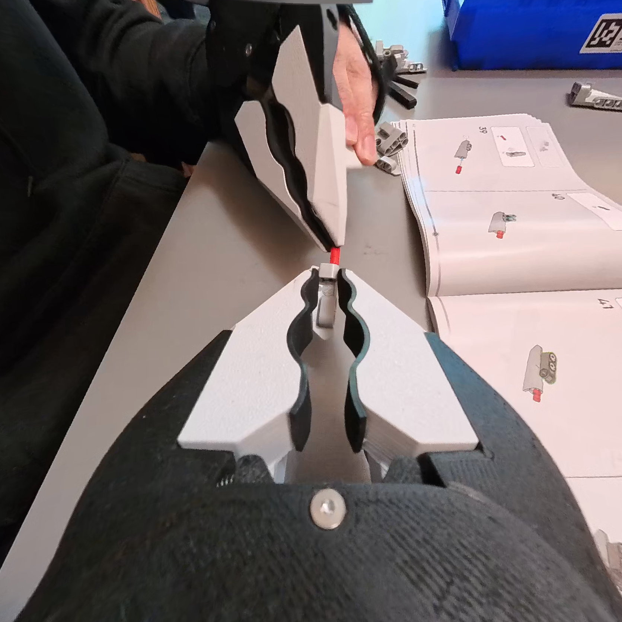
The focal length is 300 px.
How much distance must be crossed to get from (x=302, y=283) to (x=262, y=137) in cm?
10.0

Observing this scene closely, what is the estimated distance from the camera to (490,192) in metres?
0.211

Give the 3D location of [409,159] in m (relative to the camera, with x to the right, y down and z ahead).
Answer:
(0.084, -0.129, 0.244)

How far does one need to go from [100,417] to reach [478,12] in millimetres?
436

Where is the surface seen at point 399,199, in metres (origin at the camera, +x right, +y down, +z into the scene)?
(0.070, -0.088, 0.226)

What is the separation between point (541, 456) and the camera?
60 mm

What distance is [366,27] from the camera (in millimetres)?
371

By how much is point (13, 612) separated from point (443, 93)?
1.497 ft

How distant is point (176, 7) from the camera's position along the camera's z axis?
0.269m

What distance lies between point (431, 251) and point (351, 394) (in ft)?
0.439

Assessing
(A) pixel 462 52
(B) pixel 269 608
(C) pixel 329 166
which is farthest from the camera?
(A) pixel 462 52

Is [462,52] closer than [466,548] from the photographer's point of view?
No

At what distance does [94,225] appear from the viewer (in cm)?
22.5

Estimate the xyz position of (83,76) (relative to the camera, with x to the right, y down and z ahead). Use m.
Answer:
(-0.212, -0.221, 0.286)

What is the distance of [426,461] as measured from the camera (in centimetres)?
6.1

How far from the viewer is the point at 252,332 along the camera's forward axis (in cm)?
9.5

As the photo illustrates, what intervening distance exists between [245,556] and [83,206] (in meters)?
0.253

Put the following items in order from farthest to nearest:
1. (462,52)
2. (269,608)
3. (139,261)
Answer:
(462,52) > (139,261) > (269,608)

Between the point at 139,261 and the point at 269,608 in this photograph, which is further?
the point at 139,261

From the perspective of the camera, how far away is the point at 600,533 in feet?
0.405

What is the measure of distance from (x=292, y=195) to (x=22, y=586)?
21.3 cm

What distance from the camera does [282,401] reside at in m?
0.073
